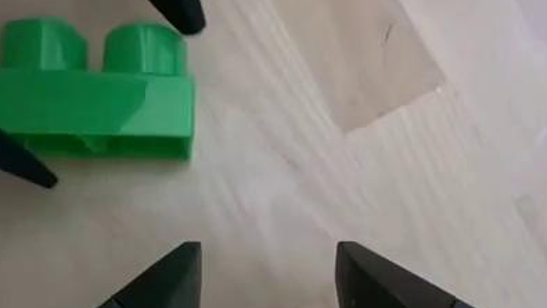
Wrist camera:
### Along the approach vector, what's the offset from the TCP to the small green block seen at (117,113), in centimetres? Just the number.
3.2

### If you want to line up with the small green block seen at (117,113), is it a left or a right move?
left

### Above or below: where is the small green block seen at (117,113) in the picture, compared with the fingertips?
above

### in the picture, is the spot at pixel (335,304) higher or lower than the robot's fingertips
lower

